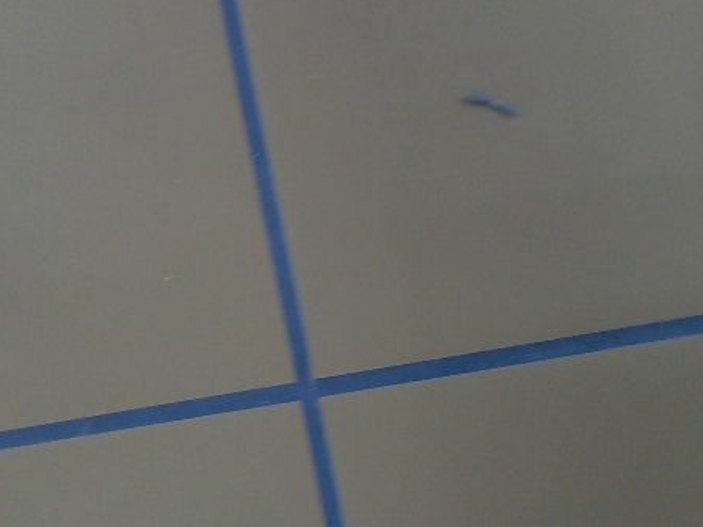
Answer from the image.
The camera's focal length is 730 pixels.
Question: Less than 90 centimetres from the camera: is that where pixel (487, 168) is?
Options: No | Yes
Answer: Yes

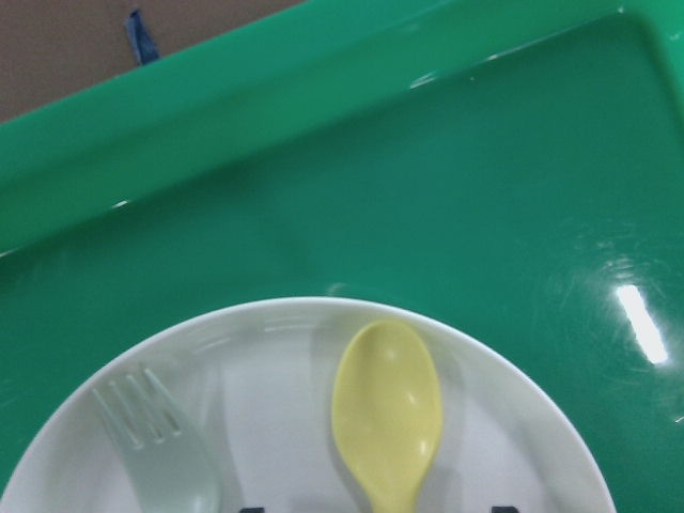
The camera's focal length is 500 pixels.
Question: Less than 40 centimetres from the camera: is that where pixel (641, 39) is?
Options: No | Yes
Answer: Yes

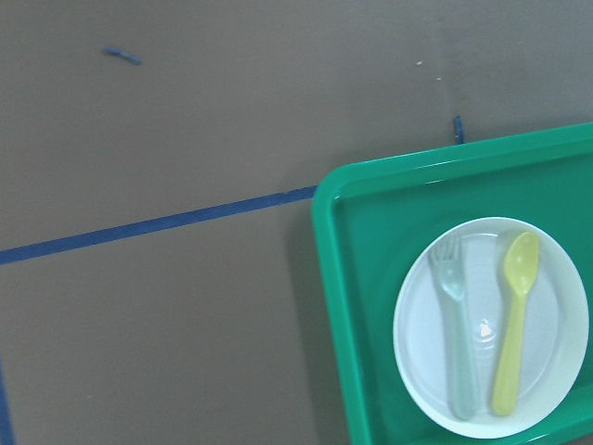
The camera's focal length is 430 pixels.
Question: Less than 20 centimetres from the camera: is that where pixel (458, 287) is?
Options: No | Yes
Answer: No

